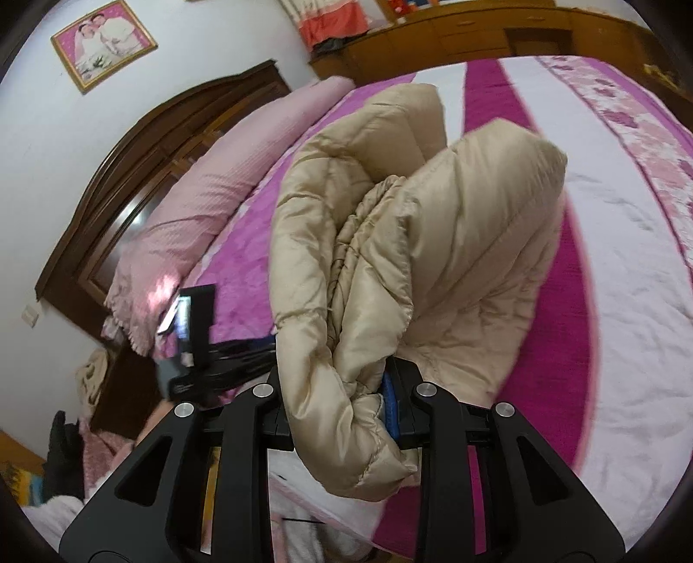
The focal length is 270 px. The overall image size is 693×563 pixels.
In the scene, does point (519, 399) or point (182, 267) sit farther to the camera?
point (182, 267)

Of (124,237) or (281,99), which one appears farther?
(281,99)

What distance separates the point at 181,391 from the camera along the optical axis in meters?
0.18

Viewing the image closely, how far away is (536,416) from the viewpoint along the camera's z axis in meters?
0.18

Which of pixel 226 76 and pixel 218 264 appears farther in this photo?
pixel 226 76

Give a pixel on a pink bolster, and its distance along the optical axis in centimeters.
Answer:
(208, 190), 78.5 centimeters

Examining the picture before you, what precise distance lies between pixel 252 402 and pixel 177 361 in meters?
0.19

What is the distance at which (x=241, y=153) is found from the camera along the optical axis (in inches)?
34.44

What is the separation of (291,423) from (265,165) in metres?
1.03

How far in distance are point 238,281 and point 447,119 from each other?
2.258ft

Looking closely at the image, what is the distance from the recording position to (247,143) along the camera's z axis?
2.968 feet

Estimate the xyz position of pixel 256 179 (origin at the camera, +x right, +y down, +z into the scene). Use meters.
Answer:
(-0.329, -0.365, 0.916)

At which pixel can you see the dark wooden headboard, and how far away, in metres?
(129, 173), 0.885 metres

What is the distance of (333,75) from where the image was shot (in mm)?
1827

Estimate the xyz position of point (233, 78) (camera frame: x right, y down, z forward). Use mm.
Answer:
(-708, -1273, 1236)

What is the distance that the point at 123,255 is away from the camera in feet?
2.22

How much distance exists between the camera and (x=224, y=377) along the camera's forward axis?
203mm

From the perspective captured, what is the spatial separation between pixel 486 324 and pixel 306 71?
98.07 inches

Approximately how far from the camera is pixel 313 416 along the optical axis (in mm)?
69
